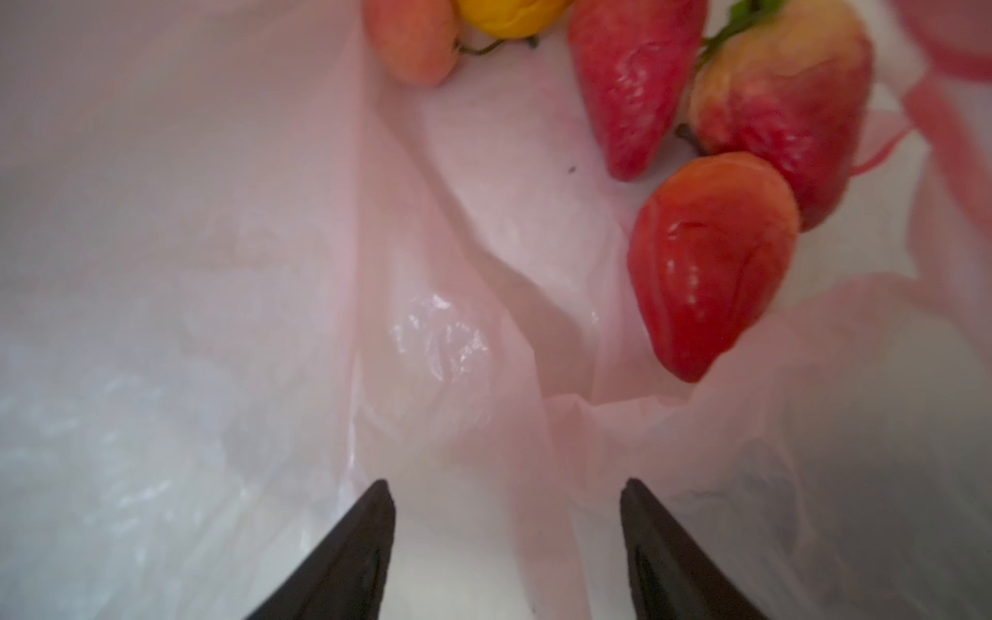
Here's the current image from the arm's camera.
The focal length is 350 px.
Comparing the bag seen at (318, 295) with the yellow fruit seen at (508, 22), the object farther away from the gripper's fingertips is the yellow fruit.
From the camera's view, the pinkish-orange fake fruit seen at (783, 84) is located, with respect to the hand, on the right.
the on-screen vertical direction for getting the bag seen at (318, 295) to the pinkish-orange fake fruit seen at (783, 84) is up
